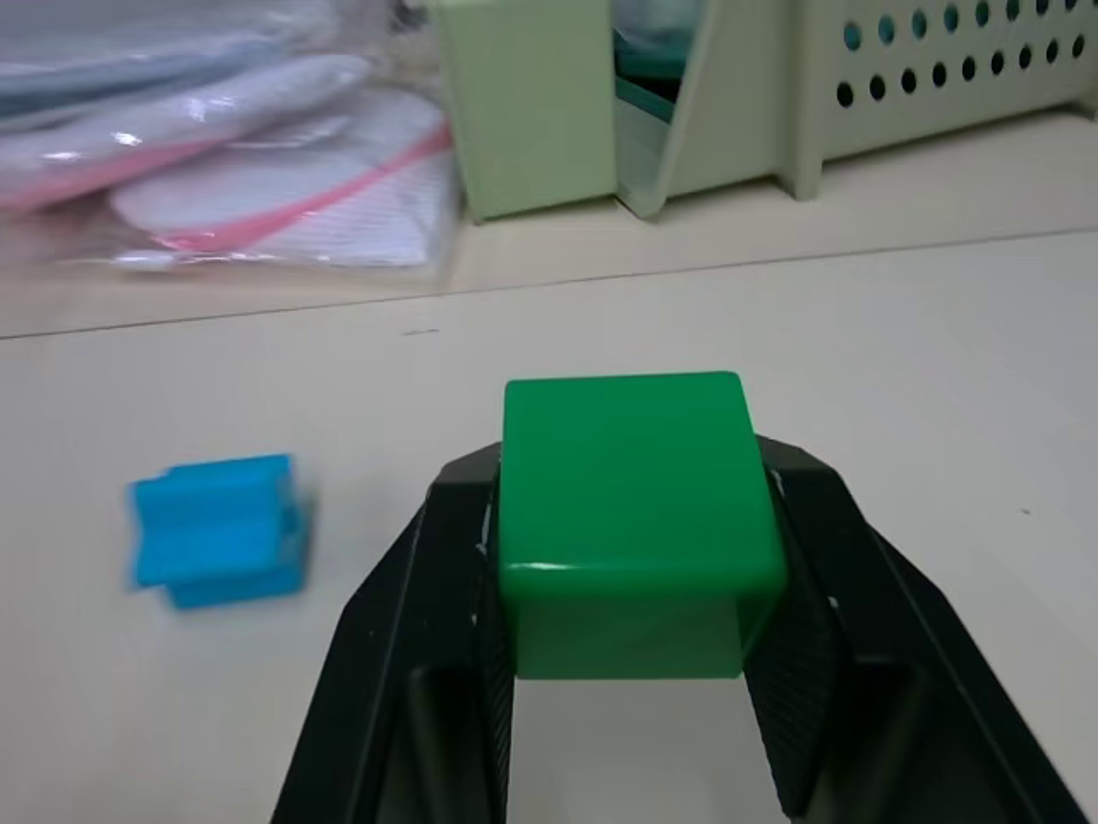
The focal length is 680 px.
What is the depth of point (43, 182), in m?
0.29
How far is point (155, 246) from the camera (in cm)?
31.3
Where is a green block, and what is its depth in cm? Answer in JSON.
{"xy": [628, 515], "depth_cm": 6.9}
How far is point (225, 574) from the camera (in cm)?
15.7
